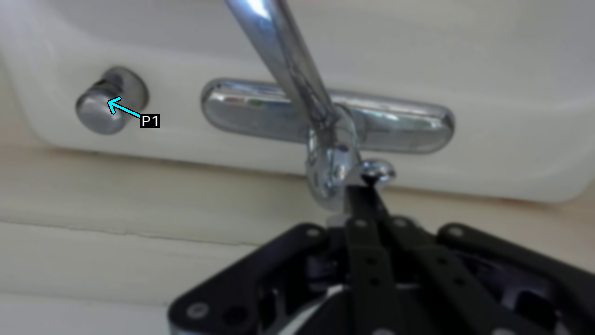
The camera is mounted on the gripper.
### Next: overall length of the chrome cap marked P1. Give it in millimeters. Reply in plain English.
Approximately 68 mm.

